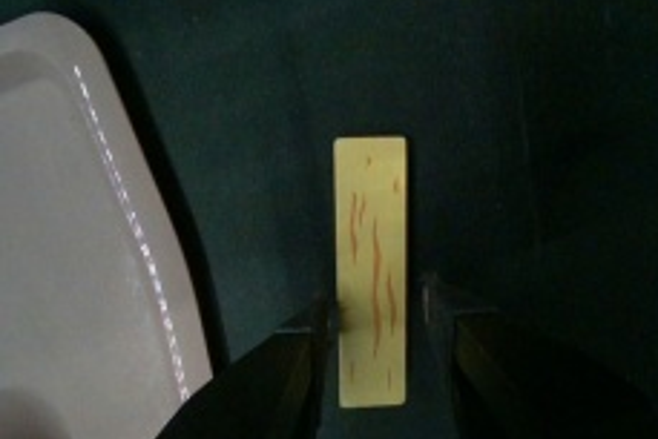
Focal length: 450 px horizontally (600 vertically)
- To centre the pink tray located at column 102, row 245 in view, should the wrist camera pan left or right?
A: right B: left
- B
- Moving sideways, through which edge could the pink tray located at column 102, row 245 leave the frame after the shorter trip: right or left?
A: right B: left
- B
